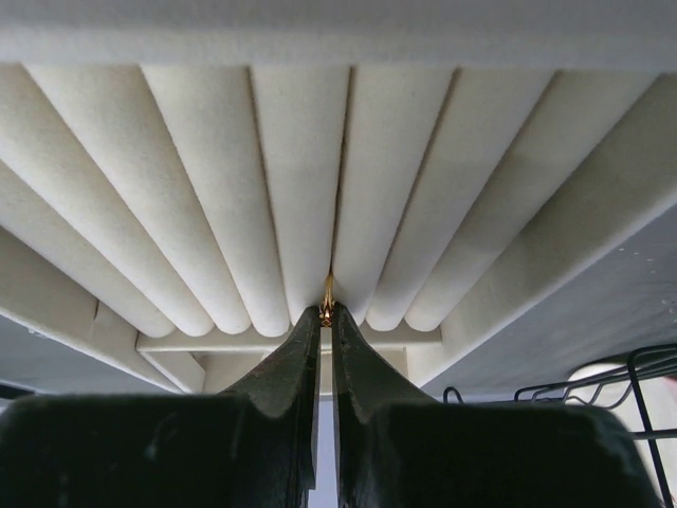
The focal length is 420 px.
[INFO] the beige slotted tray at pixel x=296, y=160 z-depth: 7.3 cm
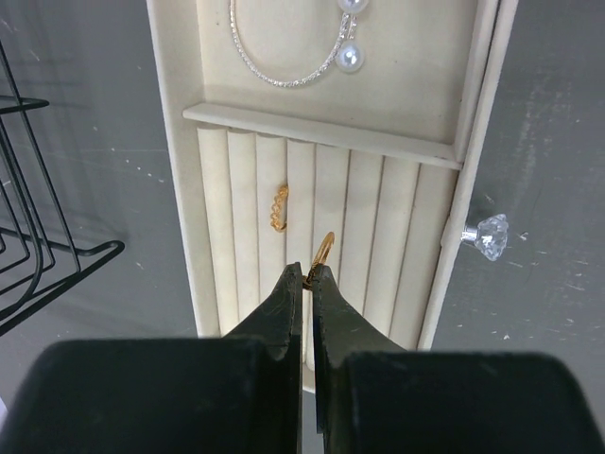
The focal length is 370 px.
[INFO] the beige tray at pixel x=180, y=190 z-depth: 18.2 cm
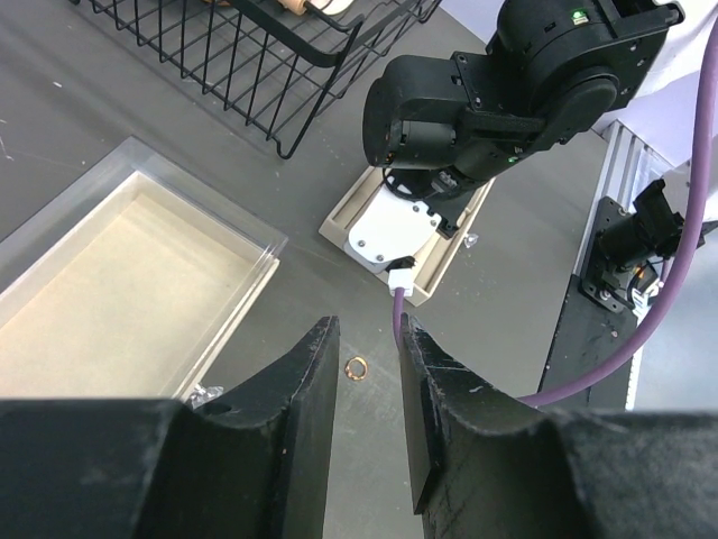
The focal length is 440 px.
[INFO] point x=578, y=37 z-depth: 22.4 cm
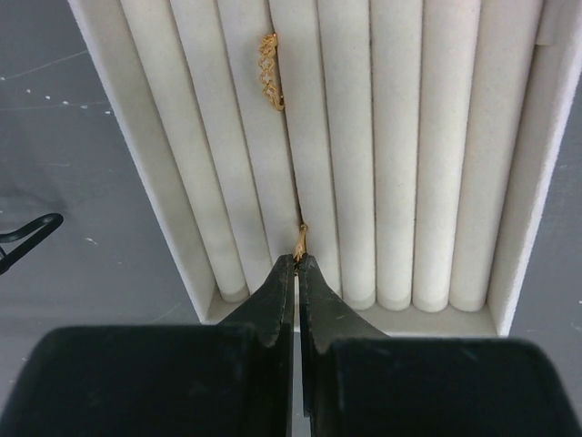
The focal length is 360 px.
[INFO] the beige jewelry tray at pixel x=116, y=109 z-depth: 11.5 cm
